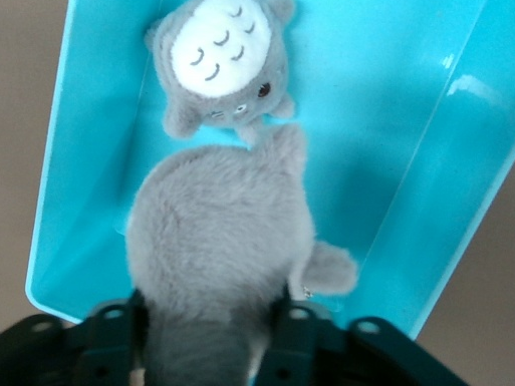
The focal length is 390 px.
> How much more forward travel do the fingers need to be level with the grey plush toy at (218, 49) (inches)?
3
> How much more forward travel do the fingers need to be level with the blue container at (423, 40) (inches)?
5
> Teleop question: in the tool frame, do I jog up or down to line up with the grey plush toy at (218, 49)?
up
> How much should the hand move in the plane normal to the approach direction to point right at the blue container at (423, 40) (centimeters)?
14 right / 13 up
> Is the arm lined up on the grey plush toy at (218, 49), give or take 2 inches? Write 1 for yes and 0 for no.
0
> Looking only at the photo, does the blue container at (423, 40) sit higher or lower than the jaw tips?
higher
